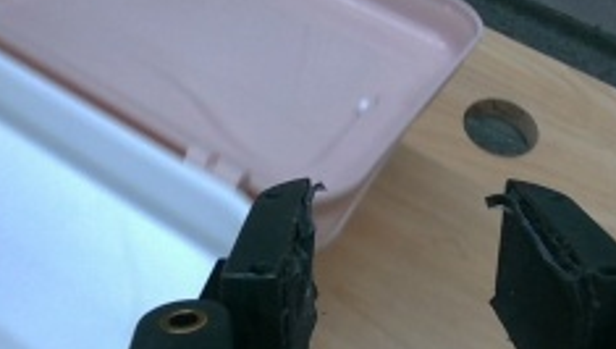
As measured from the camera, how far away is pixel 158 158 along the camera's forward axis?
0.18 meters

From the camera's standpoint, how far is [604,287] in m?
0.07

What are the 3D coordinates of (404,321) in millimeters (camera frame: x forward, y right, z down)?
(281, 49, 74)

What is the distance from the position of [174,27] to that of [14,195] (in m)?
0.11

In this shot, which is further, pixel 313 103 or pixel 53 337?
pixel 313 103

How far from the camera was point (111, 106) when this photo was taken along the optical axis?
0.715ft

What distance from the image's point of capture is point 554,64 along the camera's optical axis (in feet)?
1.30

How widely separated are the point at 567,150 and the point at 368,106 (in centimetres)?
17.7

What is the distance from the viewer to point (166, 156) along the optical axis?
18.0 cm

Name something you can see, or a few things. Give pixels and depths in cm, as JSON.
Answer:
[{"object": "pink lid", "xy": [184, 45], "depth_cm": 25.9}]

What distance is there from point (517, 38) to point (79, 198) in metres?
1.27

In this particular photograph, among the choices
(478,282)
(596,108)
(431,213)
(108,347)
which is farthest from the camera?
(596,108)

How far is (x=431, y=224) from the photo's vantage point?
315 mm

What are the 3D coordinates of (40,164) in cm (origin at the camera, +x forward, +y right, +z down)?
(20.5, -9.2, -0.3)

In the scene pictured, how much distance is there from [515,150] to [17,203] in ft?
0.90

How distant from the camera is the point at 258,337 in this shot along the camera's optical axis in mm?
73

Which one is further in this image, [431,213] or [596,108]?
[596,108]

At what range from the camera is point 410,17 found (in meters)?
0.28
